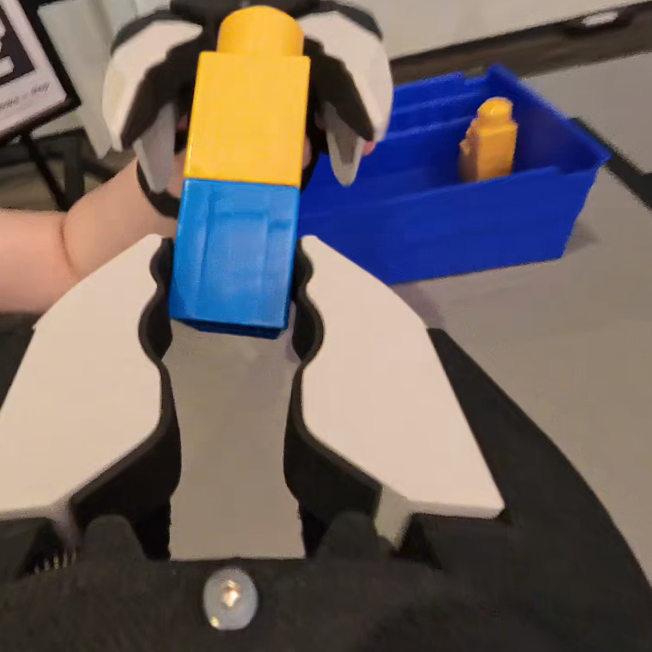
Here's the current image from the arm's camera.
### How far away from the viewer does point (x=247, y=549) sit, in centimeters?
31.1cm or so.

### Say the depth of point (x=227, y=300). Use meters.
The depth is 0.118m.

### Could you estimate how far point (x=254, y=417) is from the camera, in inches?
Point (x=254, y=417) sits about 14.7in away.

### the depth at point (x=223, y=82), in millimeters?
I'd say 122mm.

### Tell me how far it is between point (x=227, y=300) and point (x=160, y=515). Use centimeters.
About 26.3cm apart.

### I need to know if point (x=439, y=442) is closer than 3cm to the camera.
Nope

